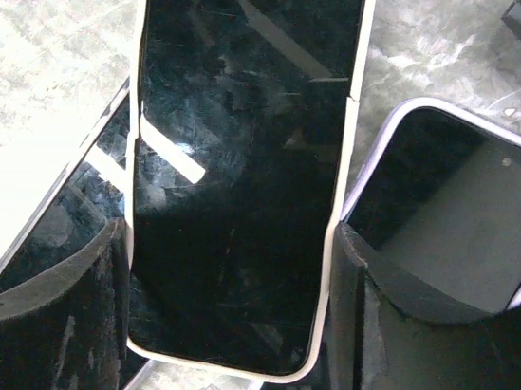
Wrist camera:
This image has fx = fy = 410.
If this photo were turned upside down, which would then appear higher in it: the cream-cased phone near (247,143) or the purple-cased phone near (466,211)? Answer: The purple-cased phone
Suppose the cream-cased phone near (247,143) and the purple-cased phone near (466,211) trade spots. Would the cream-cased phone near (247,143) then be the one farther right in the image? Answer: Yes
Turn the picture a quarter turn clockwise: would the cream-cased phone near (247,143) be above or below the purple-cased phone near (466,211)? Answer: Above
